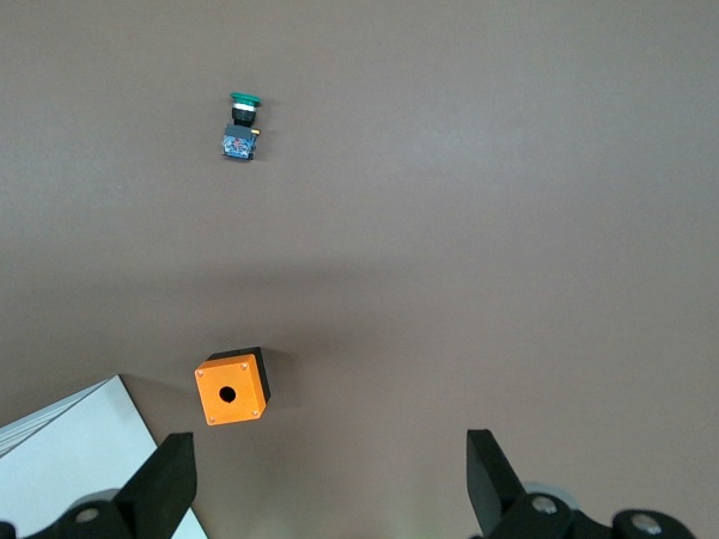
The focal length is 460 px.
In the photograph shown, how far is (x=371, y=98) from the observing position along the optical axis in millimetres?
586

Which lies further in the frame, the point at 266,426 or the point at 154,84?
the point at 266,426

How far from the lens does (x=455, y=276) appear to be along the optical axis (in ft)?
2.029

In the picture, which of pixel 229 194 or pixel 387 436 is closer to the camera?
pixel 229 194

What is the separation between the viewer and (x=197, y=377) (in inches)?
23.42

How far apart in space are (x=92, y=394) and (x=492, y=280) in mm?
540

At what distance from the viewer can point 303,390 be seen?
2.154ft

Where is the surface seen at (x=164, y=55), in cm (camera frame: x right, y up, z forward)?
(-25.0, 27.4, 59.0)

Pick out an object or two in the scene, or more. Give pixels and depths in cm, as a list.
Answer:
- orange box (231, 389): 60.8 cm
- cabinet (61, 460): 50.3 cm
- button (241, 132): 57.9 cm

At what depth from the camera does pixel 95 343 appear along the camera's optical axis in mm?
659

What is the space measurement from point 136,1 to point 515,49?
1.567 feet

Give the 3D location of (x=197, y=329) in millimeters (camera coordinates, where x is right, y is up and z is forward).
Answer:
(-226, -84, 648)

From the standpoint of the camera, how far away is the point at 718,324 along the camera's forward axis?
0.610 metres

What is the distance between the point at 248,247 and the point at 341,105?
223 mm

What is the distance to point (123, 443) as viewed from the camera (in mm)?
607

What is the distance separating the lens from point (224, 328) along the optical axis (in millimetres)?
646

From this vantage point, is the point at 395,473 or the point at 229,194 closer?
the point at 229,194

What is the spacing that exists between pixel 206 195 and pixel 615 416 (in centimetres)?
63.9
